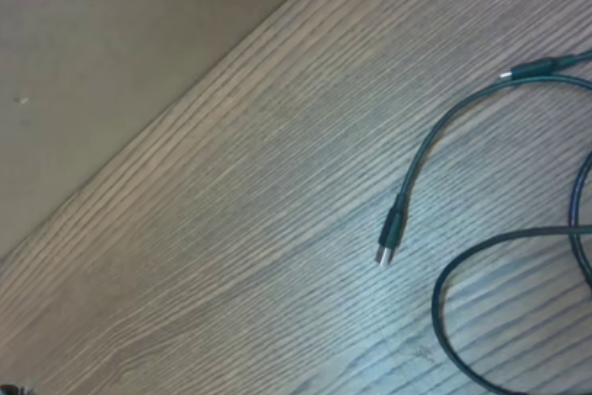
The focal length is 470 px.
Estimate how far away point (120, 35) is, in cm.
32.6
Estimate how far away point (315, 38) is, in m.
0.361
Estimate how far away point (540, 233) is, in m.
0.293
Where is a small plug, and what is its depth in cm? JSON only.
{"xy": [394, 228], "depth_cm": 32.7}
